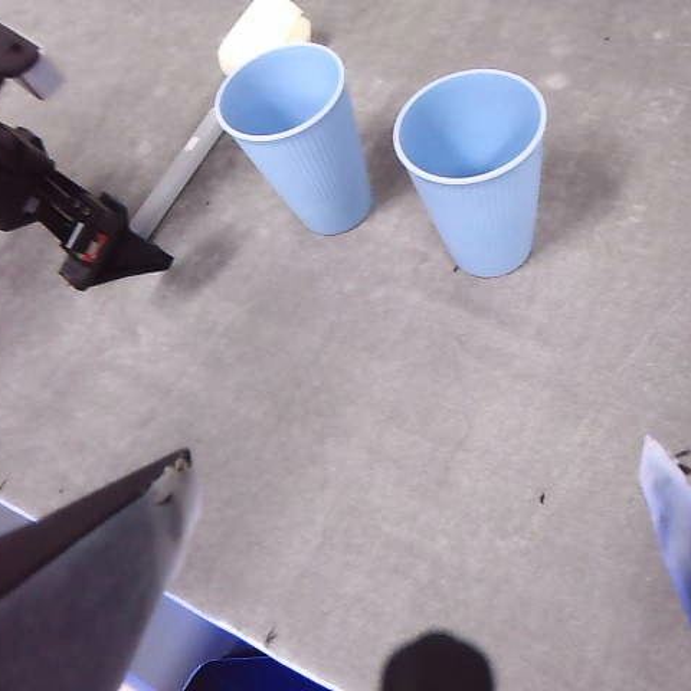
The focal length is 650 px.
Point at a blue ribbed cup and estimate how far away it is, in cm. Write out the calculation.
Location: (282, 104)
Endpoints: (271, 50), (312, 231)
Apparent span = √((312 - 271)² + (231 - 50)²) = 186 px
Real span ≈ 11.9 cm
Depth = focal length · real span / apparent span = 650 · 11.9 / 186 = 41.6 cm
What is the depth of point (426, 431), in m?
0.39
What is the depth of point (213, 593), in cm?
36.3
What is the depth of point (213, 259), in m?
0.48
